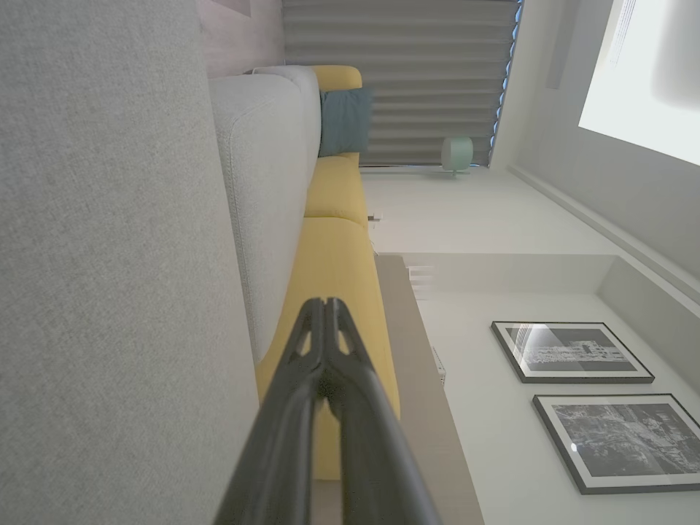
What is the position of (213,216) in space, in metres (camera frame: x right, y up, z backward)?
(-0.139, 0.047, -0.355)

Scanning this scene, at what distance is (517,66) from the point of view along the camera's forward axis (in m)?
3.402

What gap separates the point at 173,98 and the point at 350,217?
153.4 cm

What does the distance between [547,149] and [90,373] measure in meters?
3.868

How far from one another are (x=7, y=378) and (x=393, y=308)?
157.4cm

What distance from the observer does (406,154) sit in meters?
3.800

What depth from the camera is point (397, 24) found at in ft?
10.638

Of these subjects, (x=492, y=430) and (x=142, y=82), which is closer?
(x=142, y=82)

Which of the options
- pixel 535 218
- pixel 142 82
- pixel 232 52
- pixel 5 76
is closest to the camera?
pixel 5 76

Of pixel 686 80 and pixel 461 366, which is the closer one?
pixel 461 366

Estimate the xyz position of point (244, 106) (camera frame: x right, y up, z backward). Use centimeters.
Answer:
(-20.0, 29.6, -67.3)

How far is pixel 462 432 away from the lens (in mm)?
1396

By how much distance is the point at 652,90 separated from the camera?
2.254 metres

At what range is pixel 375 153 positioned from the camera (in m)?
3.772

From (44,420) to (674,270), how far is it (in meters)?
2.622

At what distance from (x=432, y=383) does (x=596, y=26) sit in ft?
10.155

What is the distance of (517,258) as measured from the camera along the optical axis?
2.196 meters

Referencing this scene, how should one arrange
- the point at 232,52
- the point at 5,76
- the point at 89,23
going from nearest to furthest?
1. the point at 5,76
2. the point at 89,23
3. the point at 232,52

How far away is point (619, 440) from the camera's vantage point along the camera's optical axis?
4.459 feet

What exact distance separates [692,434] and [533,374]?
593mm

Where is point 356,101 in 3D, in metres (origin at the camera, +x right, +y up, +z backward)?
(0.042, 1.186, -2.687)

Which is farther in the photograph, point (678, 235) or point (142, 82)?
point (678, 235)

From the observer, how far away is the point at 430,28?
3270mm
